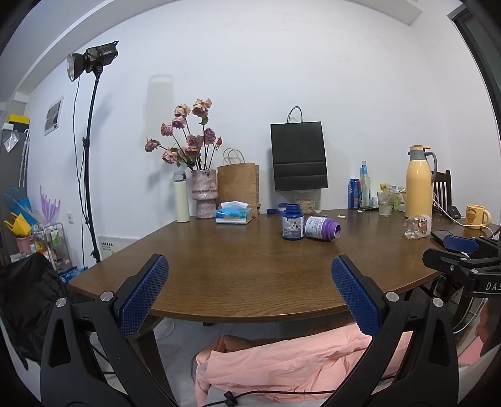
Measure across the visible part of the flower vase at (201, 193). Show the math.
Real size: about 12.5 cm
Edge pixels: (192, 194), (217, 193)
Size in the image = sqrt((217 - 192)^2 + (194 - 193)^2) = 25 px
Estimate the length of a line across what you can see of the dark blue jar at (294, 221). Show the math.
Real size: about 6.0 cm
Edge pixels: (282, 221), (303, 222)
Size in the image = sqrt((303 - 282)^2 + (222 - 221)^2) = 21 px
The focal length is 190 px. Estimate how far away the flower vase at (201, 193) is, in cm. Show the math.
Distance = focal length * real size / size in the image = 190 * 12.5 / 25 = 95.0 cm
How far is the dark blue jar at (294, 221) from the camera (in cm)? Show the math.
Distance = focal length * real size / size in the image = 190 * 6.0 / 21 = 54.3 cm
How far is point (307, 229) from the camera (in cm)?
51.6
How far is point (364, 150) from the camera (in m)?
0.96
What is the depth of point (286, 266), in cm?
36.7
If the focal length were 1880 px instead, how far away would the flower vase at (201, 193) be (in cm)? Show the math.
Distance = focal length * real size / size in the image = 1880 * 12.5 / 25 = 940.0 cm
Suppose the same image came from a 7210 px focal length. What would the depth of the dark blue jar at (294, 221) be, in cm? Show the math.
Distance = focal length * real size / size in the image = 7210 * 6.0 / 21 = 2060.0 cm
